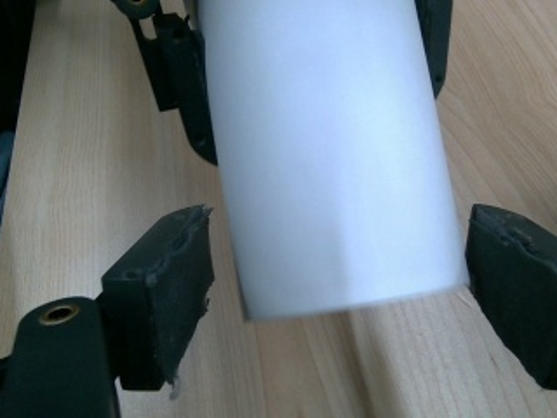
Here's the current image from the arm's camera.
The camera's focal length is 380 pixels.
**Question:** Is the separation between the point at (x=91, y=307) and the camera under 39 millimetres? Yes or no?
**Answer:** no

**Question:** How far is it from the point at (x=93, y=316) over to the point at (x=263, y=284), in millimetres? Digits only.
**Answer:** 38

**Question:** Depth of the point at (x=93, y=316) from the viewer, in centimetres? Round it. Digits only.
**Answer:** 7

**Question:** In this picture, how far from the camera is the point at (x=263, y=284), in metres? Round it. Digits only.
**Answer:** 0.09

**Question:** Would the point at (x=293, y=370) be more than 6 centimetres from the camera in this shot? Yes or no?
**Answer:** yes

